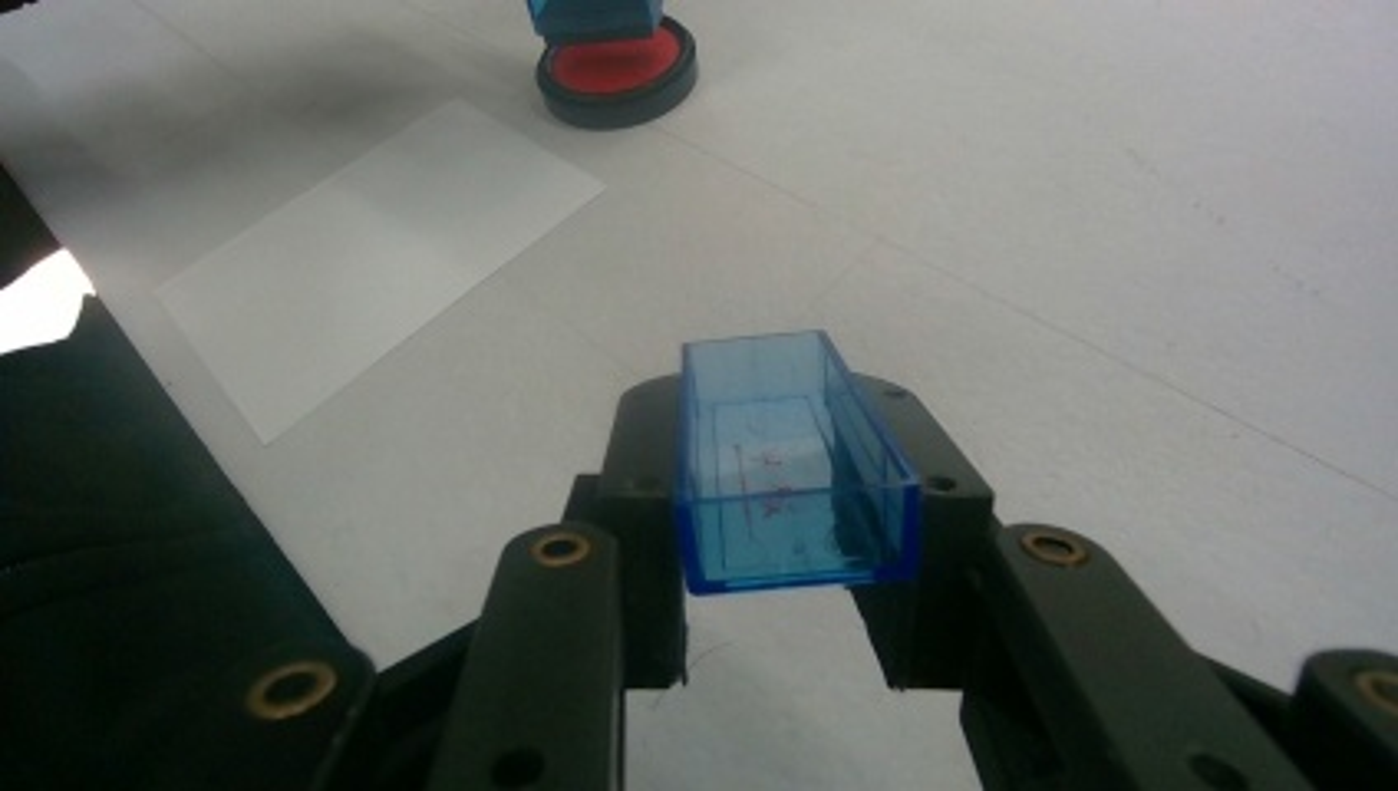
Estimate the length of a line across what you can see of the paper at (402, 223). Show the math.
True size ≈ 14.6 cm
Opposite edges: (210, 368), (519, 136)
Apparent size = sqrt((519 - 210)^2 + (368 - 136)^2) = 386 px
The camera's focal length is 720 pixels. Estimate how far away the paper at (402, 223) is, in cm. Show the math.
Depth = focal length * true size / apparent size = 720 * 14.6 / 386 = 27.2 cm
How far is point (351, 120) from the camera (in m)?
0.322
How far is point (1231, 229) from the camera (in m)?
0.226
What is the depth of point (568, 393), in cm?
22.3
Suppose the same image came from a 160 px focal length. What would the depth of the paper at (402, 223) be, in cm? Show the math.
Depth = focal length * true size / apparent size = 160 * 14.6 / 386 = 6.1 cm
